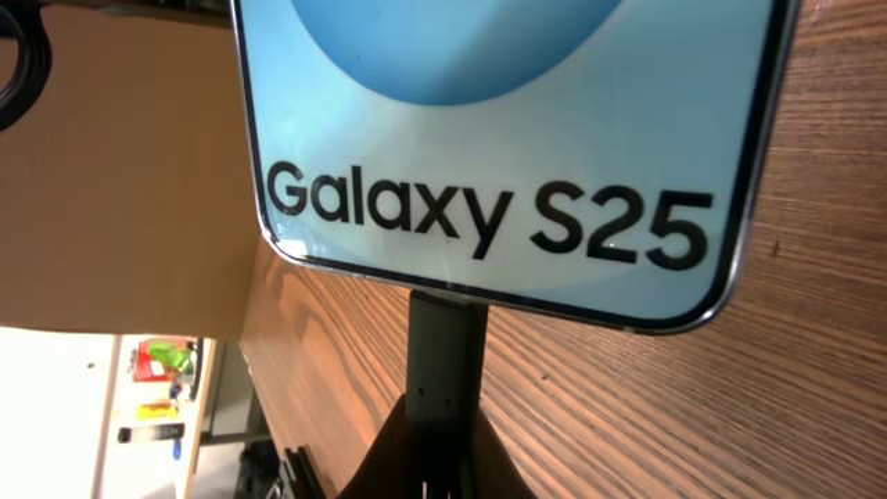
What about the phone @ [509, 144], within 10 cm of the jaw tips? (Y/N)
Y

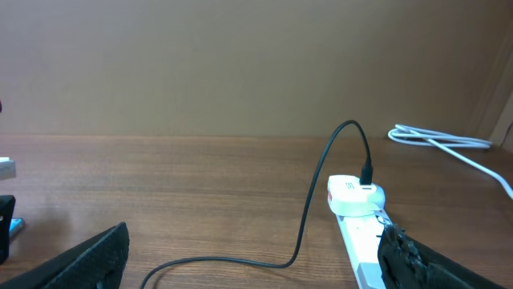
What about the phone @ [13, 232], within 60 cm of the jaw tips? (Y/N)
Y

